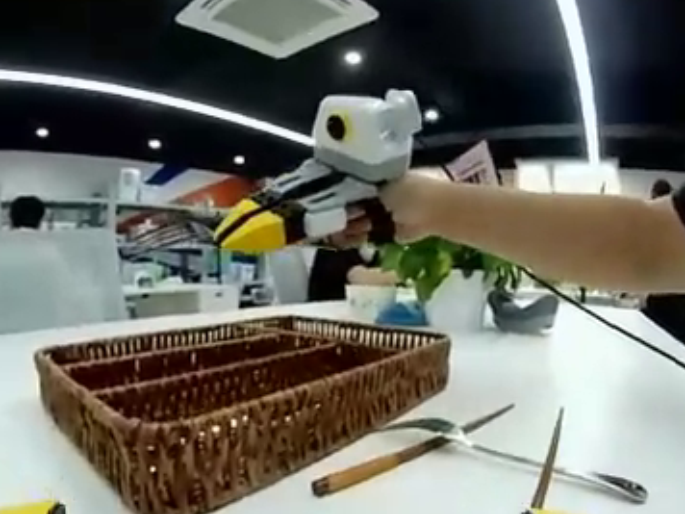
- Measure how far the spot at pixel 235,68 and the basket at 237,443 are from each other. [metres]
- Approx. 3.496 meters
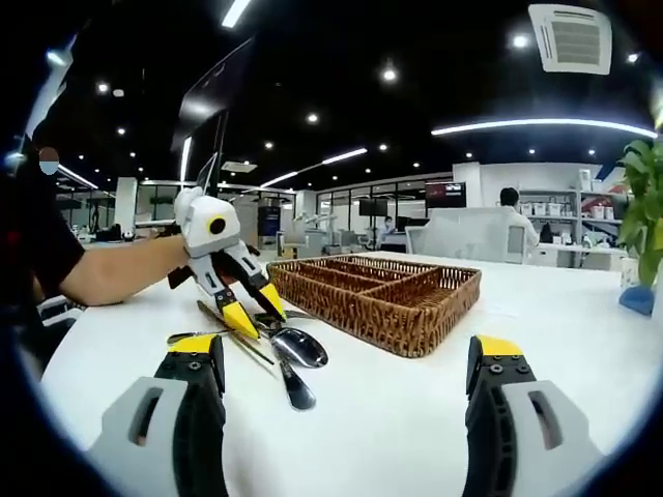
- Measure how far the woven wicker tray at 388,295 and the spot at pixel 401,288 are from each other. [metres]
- Approx. 0.032 meters
